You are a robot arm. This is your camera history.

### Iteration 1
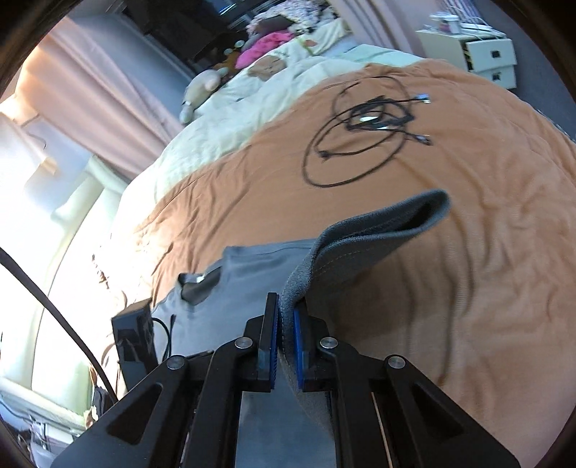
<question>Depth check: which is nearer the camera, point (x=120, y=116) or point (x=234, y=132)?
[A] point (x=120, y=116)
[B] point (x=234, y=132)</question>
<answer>[B] point (x=234, y=132)</answer>
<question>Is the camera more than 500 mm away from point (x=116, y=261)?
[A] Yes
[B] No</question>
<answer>[A] Yes</answer>
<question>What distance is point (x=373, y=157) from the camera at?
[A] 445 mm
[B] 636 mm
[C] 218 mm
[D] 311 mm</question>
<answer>[D] 311 mm</answer>

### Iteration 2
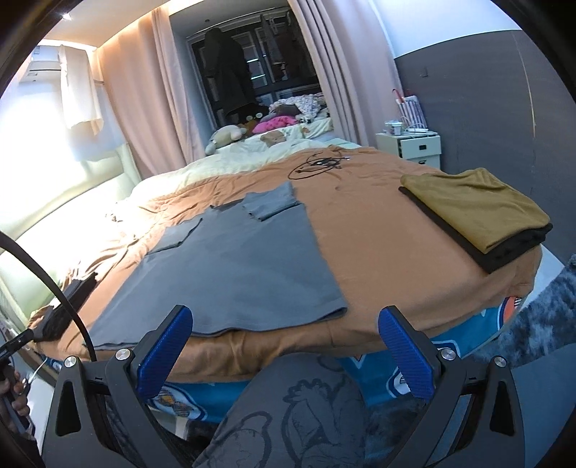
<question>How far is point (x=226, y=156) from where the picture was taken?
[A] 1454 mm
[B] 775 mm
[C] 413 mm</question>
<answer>[A] 1454 mm</answer>
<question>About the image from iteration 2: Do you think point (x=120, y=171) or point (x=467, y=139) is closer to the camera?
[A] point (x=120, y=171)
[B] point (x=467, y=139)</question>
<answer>[B] point (x=467, y=139)</answer>
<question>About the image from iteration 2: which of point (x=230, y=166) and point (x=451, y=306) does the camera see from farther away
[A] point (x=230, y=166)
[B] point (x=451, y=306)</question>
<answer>[A] point (x=230, y=166)</answer>
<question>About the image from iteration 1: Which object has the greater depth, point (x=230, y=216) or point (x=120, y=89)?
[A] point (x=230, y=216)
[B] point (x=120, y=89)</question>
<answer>[B] point (x=120, y=89)</answer>
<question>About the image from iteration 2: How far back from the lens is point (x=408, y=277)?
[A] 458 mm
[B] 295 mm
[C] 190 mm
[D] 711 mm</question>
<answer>[B] 295 mm</answer>
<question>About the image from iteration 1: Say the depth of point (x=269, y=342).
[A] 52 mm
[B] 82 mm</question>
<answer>[B] 82 mm</answer>
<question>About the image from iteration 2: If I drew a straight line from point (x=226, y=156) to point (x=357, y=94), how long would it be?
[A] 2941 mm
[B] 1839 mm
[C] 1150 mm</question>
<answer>[C] 1150 mm</answer>
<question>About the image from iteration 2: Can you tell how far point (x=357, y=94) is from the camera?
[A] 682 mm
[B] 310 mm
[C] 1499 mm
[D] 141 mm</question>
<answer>[C] 1499 mm</answer>
